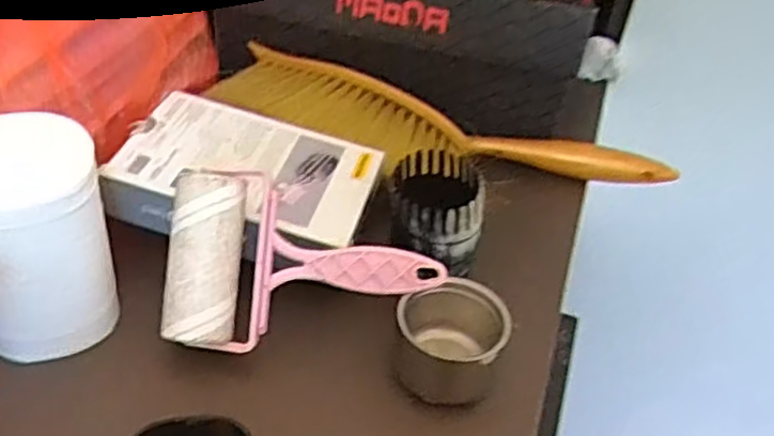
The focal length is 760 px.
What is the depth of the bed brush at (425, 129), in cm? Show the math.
Opposite edges: (248, 48), (679, 177)
True span parallel to the image plane ~ 36.8 cm
Span in pixels = sqrt((679 - 248)**2 + (177 - 48)**2) = 450 px
Depth = focal length * true span / span in pixels = 760 * 36.8 / 450 = 62.2 cm
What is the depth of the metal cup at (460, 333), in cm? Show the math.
Opposite edges: (453, 277), (453, 406)
True span parallel to the image plane ~ 7.9 cm
Span in pixels = 406 - 277 = 129 px
Depth = focal length * true span / span in pixels = 760 * 7.9 / 129 = 46.5 cm
